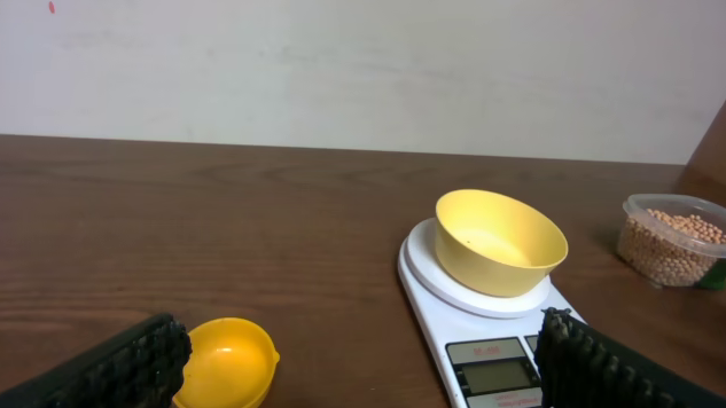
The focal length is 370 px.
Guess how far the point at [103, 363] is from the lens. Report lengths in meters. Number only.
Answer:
0.069
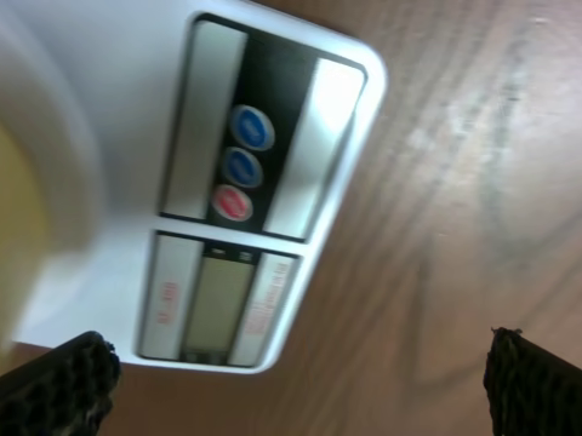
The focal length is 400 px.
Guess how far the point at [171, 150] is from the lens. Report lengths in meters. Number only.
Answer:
0.127
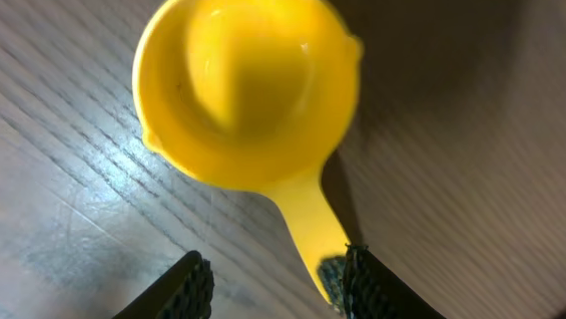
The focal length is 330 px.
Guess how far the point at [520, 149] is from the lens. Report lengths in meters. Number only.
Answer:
0.147
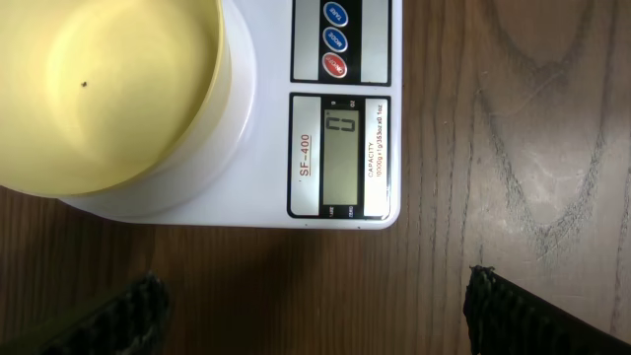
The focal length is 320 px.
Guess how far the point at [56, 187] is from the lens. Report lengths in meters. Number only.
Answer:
0.120
